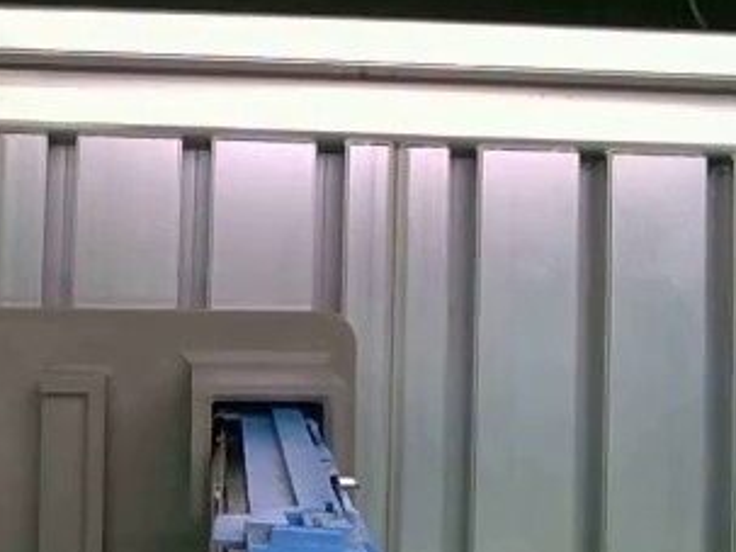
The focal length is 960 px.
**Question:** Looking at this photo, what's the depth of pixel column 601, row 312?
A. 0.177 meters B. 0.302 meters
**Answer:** B

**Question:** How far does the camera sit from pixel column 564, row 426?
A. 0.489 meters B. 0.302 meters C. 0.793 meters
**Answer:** B

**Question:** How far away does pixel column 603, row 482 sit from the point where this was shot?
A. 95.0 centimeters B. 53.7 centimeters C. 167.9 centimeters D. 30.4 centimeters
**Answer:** D

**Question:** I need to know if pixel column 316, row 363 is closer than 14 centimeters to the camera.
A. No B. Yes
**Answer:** A

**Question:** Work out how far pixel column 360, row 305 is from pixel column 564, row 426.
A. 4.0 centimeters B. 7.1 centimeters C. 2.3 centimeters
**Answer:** B

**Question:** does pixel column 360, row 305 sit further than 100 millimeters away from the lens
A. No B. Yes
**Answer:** B

